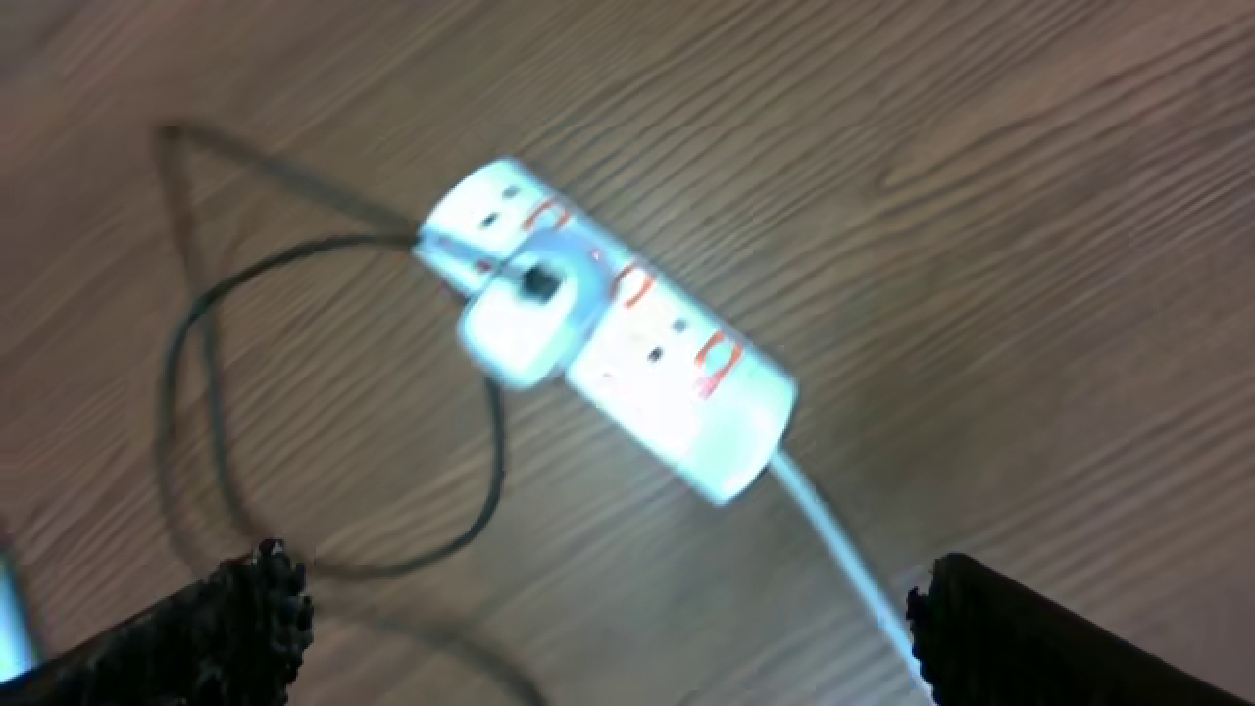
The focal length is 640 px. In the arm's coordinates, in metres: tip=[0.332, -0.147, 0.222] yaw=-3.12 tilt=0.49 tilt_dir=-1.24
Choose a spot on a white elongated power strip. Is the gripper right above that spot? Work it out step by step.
White elongated power strip: at (620, 334)
Spot straight below the gripper: (693, 439)
Gap right in the image ≈ -0.035 m
Gap up in the image ≈ 0.049 m
Image right, in the arm's axes = (cos(yaw), sin(yaw)) = (cos(-3.12), sin(-3.12)) = (-1.000, -0.022)
Image up, in the arm's axes = (-sin(yaw), cos(yaw)) = (0.022, -1.000)
Move = gap right * image right + gap up * image up = -0.035 * (-1.000, -0.022) + 0.049 * (0.022, -1.000) = (0.036, -0.048) m
New position = tip + move = (0.332, -0.147) + (0.036, -0.048) = (0.368, -0.195) m
Distance to move = sqrt(0.036^2 + (-0.048)^2) = 0.060 m
Lined up (within 0.02 m)? 0.060 >= 0.02, so no
